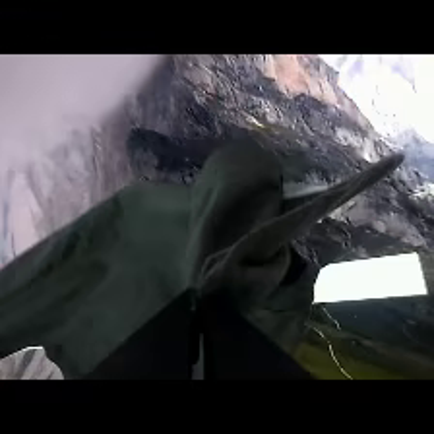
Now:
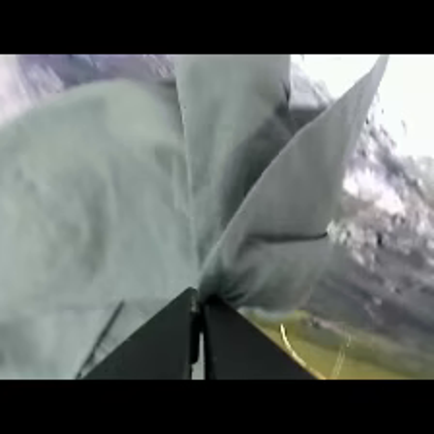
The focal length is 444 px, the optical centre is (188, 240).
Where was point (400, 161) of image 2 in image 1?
[419, 203]
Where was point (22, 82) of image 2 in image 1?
[125, 159]
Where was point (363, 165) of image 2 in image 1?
[389, 207]
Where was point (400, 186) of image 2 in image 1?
[421, 223]
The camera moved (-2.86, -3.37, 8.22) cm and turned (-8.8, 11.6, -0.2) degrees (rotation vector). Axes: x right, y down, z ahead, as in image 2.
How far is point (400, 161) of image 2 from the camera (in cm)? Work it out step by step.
Match in image 1: (419, 203)
Lens distortion: small
Without the rotation = (419, 203) rotated by (8.8, -11.6, 0.2) degrees = (318, 139)
Parallax in x = 318 - 400 = -82 px
Pixels from centre = 318 - 188 = 130 px
Depth = (focal length * move right - pixels from centre * move ahead) / parallax = (444 * (-2.86) - 130 * 8.22) / (-82) = (-1269.84 - 1068.6) / (-82) = -2338.44 / (-82) = 28.5 cm
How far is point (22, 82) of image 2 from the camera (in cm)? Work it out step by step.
Match in image 1: (125, 159)
Lens distortion: small
Without the rotation = (125, 159) rotated by (8.8, -11.6, 0.2) degrees = (25, 79)
Parallax in x = 25 - 22 = 3 px, too small to triangulate
Depth: about 39.8 cm
